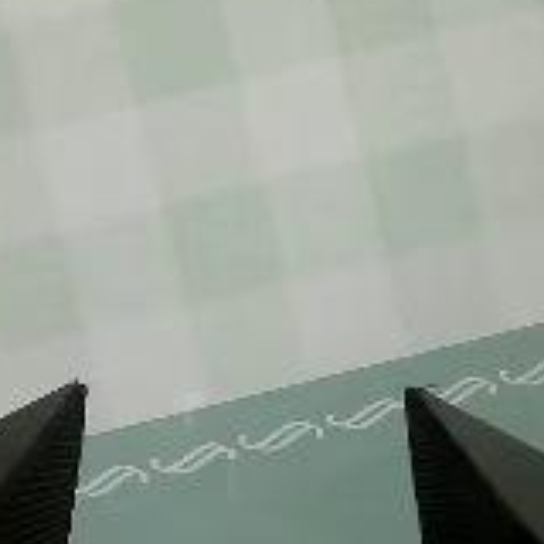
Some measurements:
Operator: the depth at the spot at (385, 144)?
a: 0.576 m
b: 0.167 m
c: 0.310 m
d: 0.090 m
Robot: c
Operator: How far away does the spot at (93, 440) sit from the point where this was shot?
a: 1.863 m
b: 0.308 m
c: 1.023 m
d: 0.561 m
Robot: b
Operator: Report the depth value at the spot at (69, 117).
a: 0.304 m
b: 0.476 m
c: 0.194 m
d: 0.124 m
Robot: a
Operator: camera to the spot at (229, 358) distance pls
a: 0.310 m
b: 0.637 m
c: 2.690 m
d: 1.308 m
Robot: a
Operator: In this image, is the spot at (130, 321) over 0.55 m away from the camera?
a: Yes
b: No
Robot: b
